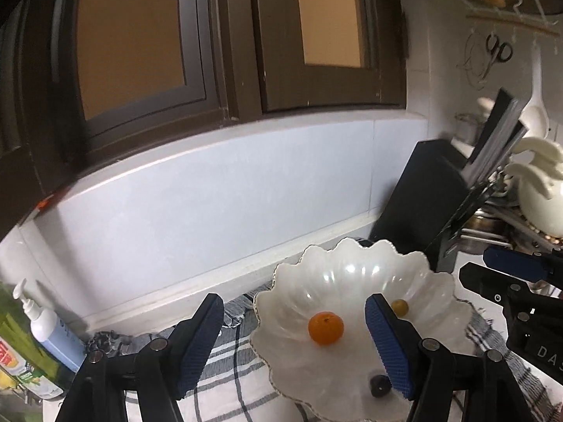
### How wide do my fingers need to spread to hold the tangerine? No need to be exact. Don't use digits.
Five centimetres

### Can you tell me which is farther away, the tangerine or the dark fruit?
The tangerine

